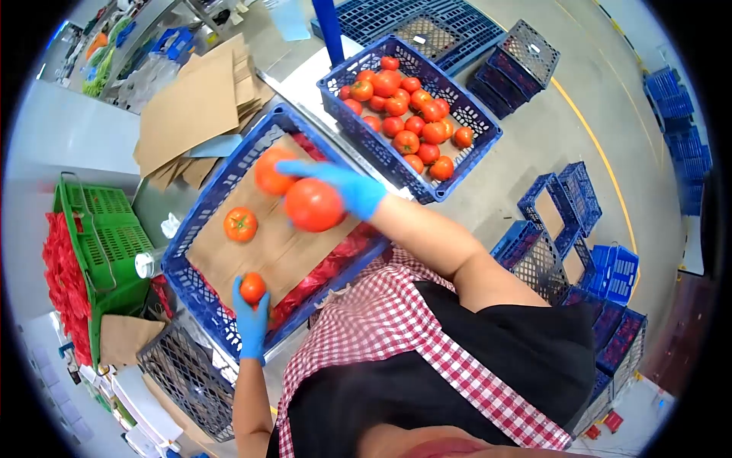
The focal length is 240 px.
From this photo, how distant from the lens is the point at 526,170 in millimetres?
1344

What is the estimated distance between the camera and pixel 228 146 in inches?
21.78

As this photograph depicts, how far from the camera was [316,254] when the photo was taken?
0.493 m

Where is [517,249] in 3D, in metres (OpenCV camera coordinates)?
(0.947, 0.140, 1.191)

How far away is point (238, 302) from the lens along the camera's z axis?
0.431 meters

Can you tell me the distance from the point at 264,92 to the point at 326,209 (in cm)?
49.5

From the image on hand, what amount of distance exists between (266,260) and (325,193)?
11.84 inches

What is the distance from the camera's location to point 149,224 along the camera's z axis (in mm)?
566

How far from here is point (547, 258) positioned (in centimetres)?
104.3

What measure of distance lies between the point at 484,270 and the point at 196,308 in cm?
60.4

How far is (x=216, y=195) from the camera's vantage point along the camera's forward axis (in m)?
0.448

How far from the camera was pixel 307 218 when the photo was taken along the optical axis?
0.938 ft

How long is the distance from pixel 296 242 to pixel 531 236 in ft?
4.526

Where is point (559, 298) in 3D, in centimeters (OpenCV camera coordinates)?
(131.6, 47.7, 108.2)

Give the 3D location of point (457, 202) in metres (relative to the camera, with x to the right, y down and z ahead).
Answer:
(0.607, -0.155, 1.393)

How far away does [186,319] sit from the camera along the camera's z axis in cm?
61.8
